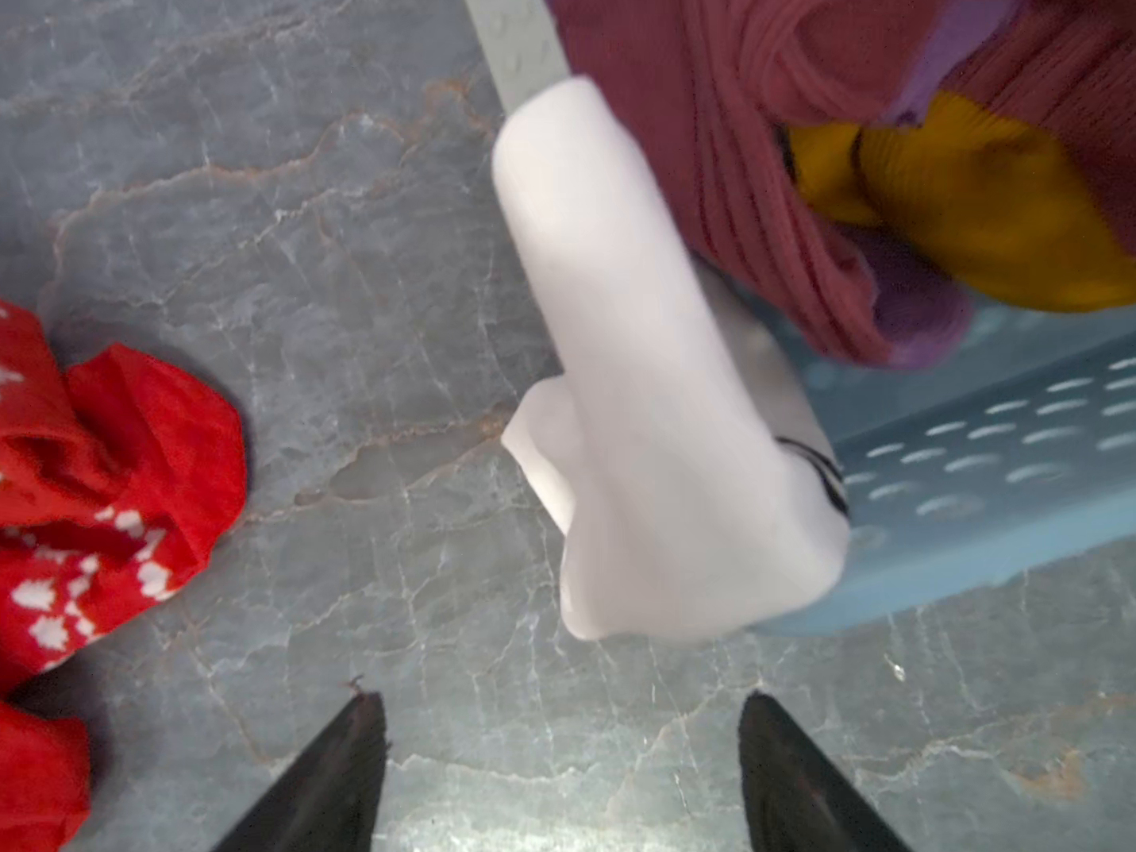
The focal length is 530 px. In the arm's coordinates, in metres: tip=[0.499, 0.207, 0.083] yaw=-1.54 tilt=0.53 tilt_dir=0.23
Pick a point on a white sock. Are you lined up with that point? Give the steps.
White sock: at (698, 517)
Where the gripper would land: (584, 619)
Error right in the picture: about 0.022 m
Error up in the picture: about 0.037 m
Picture right, in the arm's axes = (cos(yaw), sin(yaw)) = (cos(-1.54), sin(-1.54)) = (0.031, -1.000)
Picture up, in the arm's axes = (-sin(yaw), cos(yaw)) = (1.000, 0.031)
Move = error right * picture right + error up * picture up = 0.022 * (0.031, -1.000) + 0.037 * (1.000, 0.031) = (0.038, -0.021) m
Target = tip + move = (0.499, 0.207) + (0.038, -0.021) = (0.537, 0.186) m
Distance to move = sqrt(0.038^2 + (-0.021)^2) = 0.043 m
Lined up (within 0.02 m)? 0.043 >= 0.02, so no
